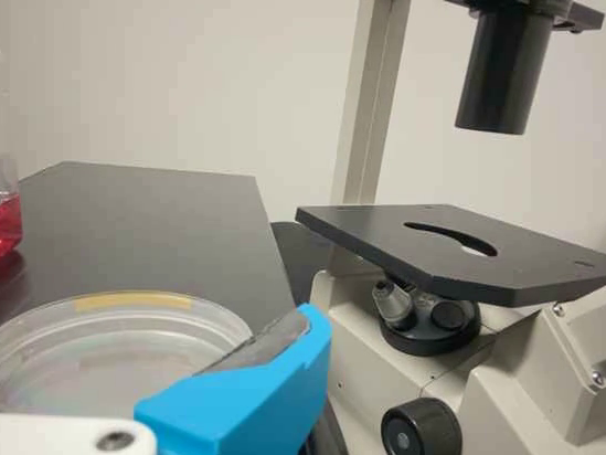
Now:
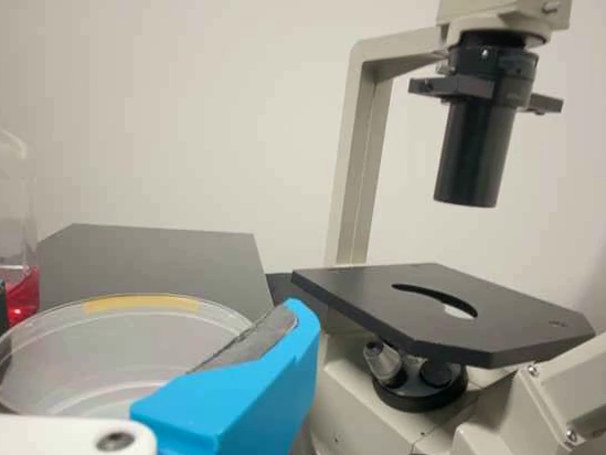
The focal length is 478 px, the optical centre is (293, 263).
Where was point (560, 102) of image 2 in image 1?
[601, 16]
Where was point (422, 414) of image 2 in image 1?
[432, 358]
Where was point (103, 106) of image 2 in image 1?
[94, 40]
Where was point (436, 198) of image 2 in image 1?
[458, 125]
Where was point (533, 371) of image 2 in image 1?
[559, 311]
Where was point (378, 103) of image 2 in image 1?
[393, 22]
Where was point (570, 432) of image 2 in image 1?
[596, 375]
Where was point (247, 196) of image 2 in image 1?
[249, 140]
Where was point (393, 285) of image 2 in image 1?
[405, 224]
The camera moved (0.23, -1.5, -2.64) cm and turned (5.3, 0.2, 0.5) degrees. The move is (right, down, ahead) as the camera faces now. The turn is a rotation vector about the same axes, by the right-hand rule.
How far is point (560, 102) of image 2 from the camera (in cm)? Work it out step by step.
Match in image 1: (601, 16)
Lens distortion: small
Corrected for the turn = (601, 16) rotated by (-5.3, -0.2, -0.5) degrees = (584, 68)
Disparity in y = 68 - 102 = -34 px
Pixels from centre = 68 - 263 = -195 px
Depth = (focal length * move down - pixels from centre * move ahead) / disparity = (478 * (-1.5) - (-195) * (-2.64)) / (-34) = (-717 - 514.8) / (-34) = -1231.8 / (-34) = 36.2 cm
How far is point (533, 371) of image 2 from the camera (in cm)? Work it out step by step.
Match in image 1: (559, 311)
Lens distortion: small
Corrected for the turn = (559, 311) rotated by (-5.3, -0.2, -0.5) degrees = (561, 354)
Disparity in x = 561 - 533 = 28 px
Pixels from centre = 561 - 293 = 268 px
Depth = (focal length * move right - pixels from centre * move ahead) / disparity = (478 * 0.23 - 268 * (-2.64)) / 28 = (109.94 - (-707.52)) / 28 = 817.46 / 28 = 29.2 cm
